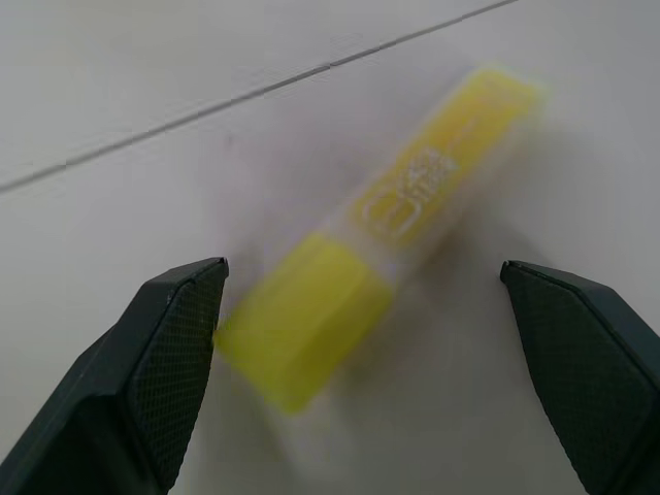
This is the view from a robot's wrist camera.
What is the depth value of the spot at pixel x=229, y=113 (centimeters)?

Approximately 13.6 centimeters

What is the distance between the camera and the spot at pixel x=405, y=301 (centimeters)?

Approximately 10.2 centimeters

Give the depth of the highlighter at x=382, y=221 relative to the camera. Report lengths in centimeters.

Approximately 9.8 centimeters

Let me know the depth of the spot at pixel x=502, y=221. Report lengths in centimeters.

Approximately 11.0 centimeters

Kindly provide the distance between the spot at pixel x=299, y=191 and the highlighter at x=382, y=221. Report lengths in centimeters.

Approximately 2.8 centimeters

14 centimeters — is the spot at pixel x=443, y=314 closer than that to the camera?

Yes

